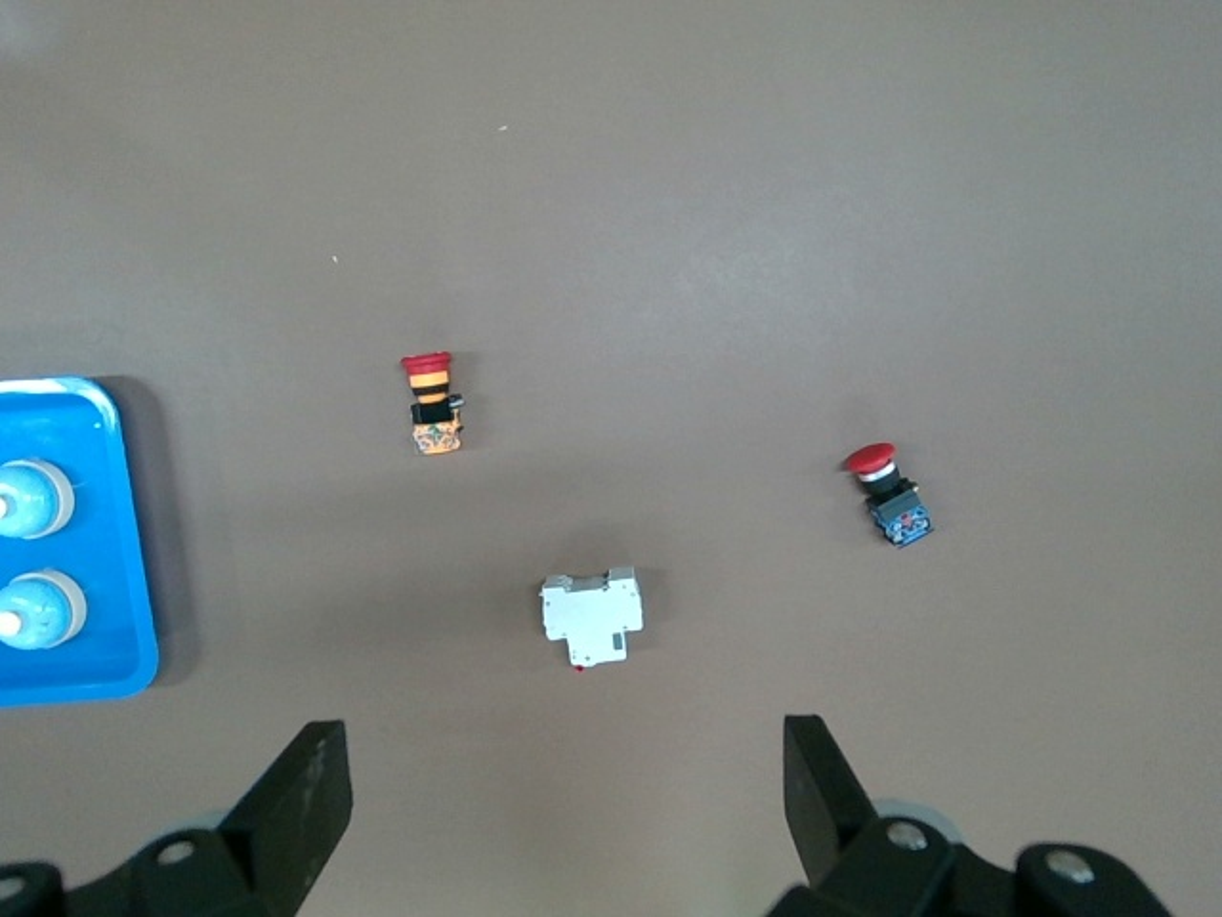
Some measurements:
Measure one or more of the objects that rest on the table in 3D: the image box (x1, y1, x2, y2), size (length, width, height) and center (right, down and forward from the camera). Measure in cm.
- blue black toy figure: [846, 443, 932, 548], [8.1, 3.9, 3.0], [21.8, 2.7, 58.3] cm

